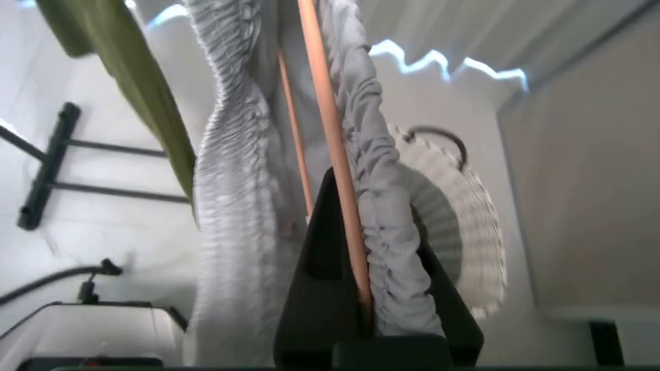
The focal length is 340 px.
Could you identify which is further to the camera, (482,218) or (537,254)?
(537,254)

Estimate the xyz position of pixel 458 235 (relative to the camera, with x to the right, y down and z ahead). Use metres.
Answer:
(0.340, 0.127, 0.858)

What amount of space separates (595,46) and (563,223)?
61.9 cm

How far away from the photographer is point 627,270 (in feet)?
2.986

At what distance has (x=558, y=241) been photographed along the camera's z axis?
1121 mm

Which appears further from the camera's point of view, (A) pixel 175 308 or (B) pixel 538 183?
(B) pixel 538 183

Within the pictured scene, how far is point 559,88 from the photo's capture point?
119.9 centimetres

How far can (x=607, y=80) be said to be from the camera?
1.027m

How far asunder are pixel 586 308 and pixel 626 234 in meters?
0.261

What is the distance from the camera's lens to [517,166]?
1.332 m

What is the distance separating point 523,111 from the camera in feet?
4.399

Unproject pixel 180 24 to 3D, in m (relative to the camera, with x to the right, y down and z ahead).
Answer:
(-0.569, -0.632, 1.279)

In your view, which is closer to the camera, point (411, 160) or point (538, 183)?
point (411, 160)

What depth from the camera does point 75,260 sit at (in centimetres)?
95.9

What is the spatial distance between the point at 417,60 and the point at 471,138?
40.2 centimetres

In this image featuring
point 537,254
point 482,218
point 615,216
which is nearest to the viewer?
point 482,218

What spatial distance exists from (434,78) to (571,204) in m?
0.720

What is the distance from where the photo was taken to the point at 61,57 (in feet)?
3.759

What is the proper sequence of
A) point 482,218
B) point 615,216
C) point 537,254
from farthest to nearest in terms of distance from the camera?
point 537,254 → point 615,216 → point 482,218

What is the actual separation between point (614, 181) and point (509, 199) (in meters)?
0.395

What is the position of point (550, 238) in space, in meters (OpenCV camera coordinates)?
(0.783, 0.183, 1.152)

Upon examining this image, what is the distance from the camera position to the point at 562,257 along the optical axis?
1098mm

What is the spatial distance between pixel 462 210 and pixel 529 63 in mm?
992
